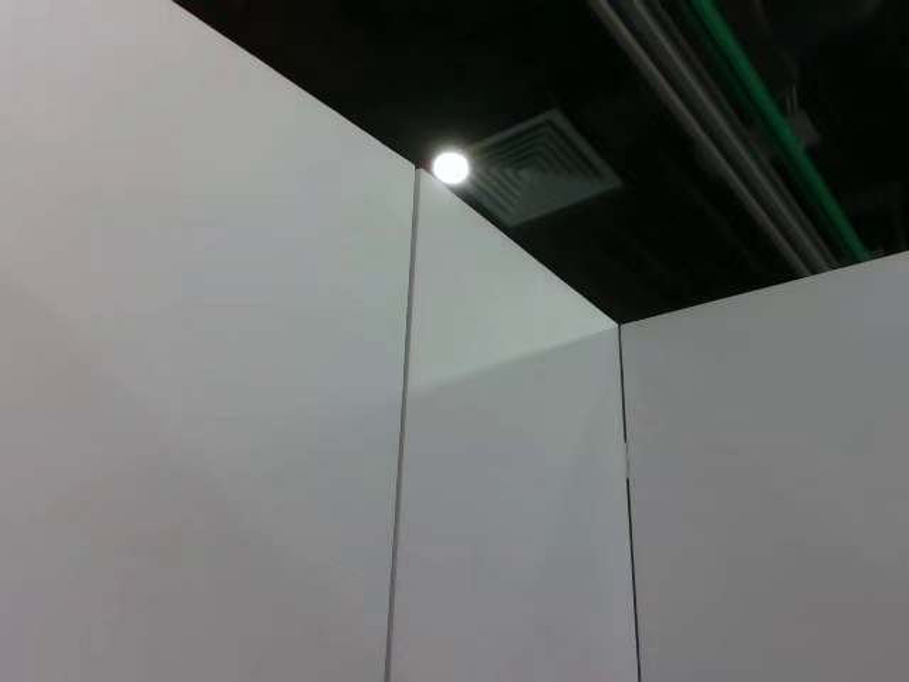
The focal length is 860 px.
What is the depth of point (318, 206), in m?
0.70
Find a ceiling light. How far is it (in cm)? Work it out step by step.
Position in the image: (449, 166)
Endpoints: (433, 168), (469, 168)
Size in the image = 469 - 433 = 36 px
Physical size ≈ 14.5 cm
Distance from the camera = focal length · physical size / size in the image = 860 · 14.5 / 36 = 346.4 cm
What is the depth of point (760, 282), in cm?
450.4
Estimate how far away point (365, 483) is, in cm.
65.8
